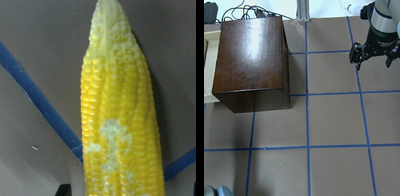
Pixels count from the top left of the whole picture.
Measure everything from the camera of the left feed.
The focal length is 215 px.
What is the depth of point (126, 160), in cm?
11.5
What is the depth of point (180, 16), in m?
0.148
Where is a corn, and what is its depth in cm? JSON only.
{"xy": [121, 138], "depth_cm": 11.5}
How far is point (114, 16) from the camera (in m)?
0.120
